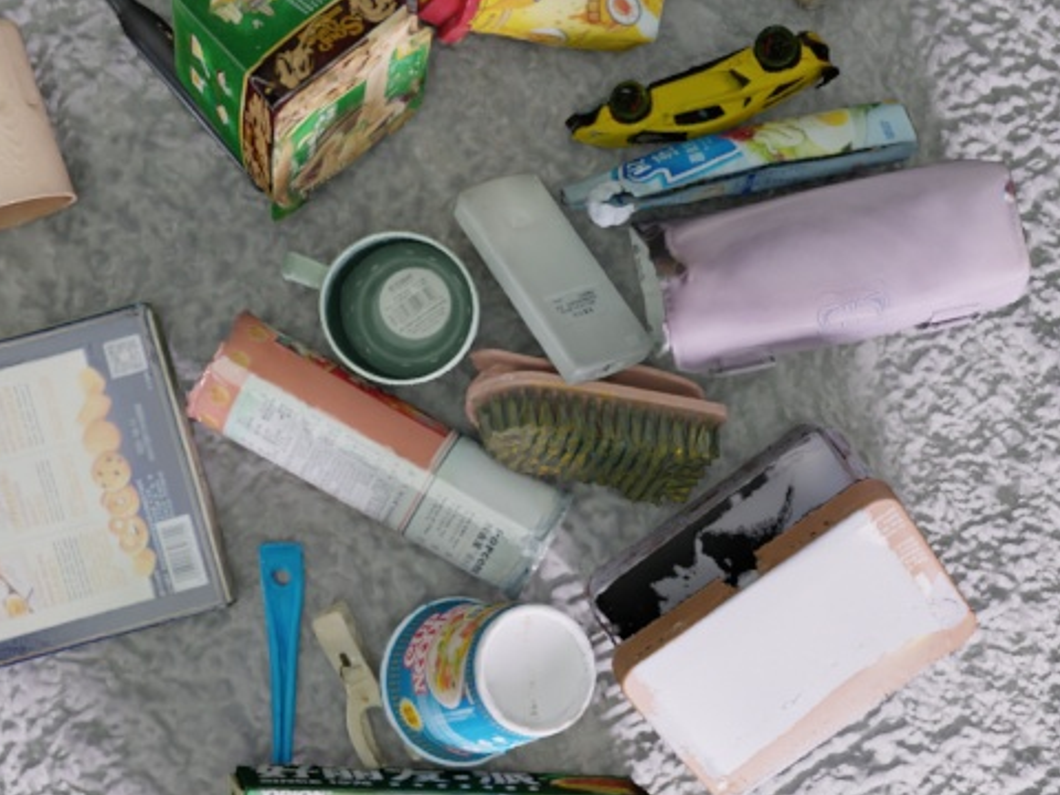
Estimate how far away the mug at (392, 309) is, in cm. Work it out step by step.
Edges: (282, 277), (472, 277)
True size across the view ≈ 10.5 cm
Size in pixels = 472 - 282 = 190 px
Focal length ≈ 2030 px
Distance = focal length · true size / size in pixels = 2030 · 10.5 / 190 = 112.2 cm
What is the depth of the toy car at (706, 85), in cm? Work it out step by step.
Edges: (573, 140), (828, 45)
True size across the view ≈ 15.3 cm
Size in pixels = √((828 - 573)² + (140 - 45)²) = 272 px
Distance = focal length · true size / size in pixels = 2030 · 15.3 / 272 = 114.2 cm
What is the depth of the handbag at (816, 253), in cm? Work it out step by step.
Edges: (661, 303), (1023, 227)
True size across the view ≈ 20.3 cm
Size in pixels = √((1023 - 661)² + (303 - 227)²) = 370 px
Distance = focal length · true size / size in pixels = 2030 · 20.3 / 370 = 111.4 cm
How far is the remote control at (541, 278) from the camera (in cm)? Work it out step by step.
Edges: (483, 182), (617, 373)
True size across the view ≈ 13.0 cm
Size in pixels = √((617 - 483)² + (373 - 182)²) = 233 px
Distance = focal length · true size / size in pixels = 2030 · 13.0 / 233 = 113.3 cm
